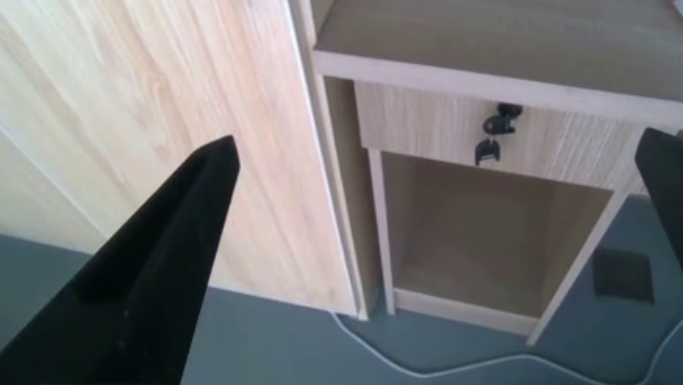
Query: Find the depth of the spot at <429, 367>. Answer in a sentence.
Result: The depth is 96.4 cm.
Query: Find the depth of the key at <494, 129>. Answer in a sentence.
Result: The depth is 44.8 cm.
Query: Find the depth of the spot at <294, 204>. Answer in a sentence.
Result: The depth is 65.8 cm.
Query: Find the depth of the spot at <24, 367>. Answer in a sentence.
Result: The depth is 7.8 cm.
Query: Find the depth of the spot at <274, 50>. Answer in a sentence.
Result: The depth is 45.2 cm.
